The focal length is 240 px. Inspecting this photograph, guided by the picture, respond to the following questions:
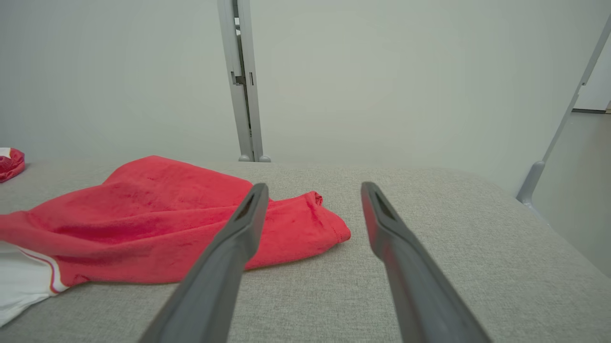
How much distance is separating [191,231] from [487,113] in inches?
33.99

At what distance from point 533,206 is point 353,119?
777mm

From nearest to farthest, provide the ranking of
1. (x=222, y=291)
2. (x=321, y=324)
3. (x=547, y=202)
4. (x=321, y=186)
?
(x=222, y=291), (x=321, y=324), (x=321, y=186), (x=547, y=202)

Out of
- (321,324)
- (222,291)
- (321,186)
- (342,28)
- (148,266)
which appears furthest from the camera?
(342,28)

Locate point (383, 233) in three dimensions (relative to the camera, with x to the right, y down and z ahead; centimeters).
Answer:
(2.8, 2.2, 8.3)

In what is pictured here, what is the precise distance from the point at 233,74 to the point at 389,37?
44.4 centimetres

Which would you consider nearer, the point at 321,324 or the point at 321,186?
the point at 321,324

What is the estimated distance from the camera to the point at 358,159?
0.797 metres

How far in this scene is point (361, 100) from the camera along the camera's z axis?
2.304ft

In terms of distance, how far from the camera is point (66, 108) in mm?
745

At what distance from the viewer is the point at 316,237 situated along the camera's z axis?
24.8 centimetres

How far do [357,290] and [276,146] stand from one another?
612 millimetres

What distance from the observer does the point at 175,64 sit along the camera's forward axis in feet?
2.210

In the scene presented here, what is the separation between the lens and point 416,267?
6.7cm

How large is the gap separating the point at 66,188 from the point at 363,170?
1.660 feet

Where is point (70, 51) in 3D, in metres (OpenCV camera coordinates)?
(-0.696, -0.358, 0.658)

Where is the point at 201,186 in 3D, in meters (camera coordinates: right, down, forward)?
(-0.131, 0.019, 0.297)

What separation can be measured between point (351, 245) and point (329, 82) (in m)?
0.535

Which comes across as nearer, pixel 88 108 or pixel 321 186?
pixel 321 186

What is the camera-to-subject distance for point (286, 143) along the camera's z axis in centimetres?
77.8

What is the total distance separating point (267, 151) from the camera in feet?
2.610

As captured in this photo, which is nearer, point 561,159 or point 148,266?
point 148,266

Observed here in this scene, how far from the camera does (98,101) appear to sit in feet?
2.397
